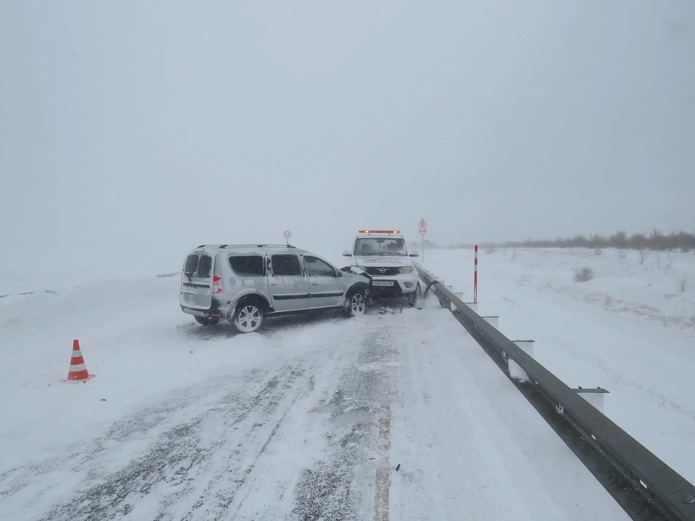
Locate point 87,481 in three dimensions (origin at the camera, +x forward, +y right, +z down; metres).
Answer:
(3.35, -2.07, 1.76)

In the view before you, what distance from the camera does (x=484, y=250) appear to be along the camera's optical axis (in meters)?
47.2

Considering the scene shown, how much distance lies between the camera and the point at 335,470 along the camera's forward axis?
3.43 meters

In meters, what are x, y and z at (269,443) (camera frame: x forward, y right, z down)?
(3.89, -0.72, 1.70)

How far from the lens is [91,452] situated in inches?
151

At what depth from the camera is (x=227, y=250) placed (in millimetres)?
8320

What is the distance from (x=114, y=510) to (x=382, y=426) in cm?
236

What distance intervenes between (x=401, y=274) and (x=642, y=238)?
23121 millimetres

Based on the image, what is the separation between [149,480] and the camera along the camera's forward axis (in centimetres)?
334

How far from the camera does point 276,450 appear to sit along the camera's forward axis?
3.75 m

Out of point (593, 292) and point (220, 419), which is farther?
point (593, 292)

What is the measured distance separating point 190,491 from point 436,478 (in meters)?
1.89

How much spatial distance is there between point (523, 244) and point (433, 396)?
60357 millimetres

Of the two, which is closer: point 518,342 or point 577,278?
point 518,342

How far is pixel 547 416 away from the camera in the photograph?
3729mm

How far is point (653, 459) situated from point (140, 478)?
3.62 m

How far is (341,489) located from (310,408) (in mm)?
1616

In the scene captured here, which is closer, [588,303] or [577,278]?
[588,303]

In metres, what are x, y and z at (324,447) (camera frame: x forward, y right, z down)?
(3.82, -0.21, 1.70)

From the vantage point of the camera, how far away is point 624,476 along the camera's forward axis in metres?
2.59

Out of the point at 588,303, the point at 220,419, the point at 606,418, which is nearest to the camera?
the point at 606,418

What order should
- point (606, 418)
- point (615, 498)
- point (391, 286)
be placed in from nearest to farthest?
point (615, 498) → point (606, 418) → point (391, 286)

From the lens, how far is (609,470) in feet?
8.99
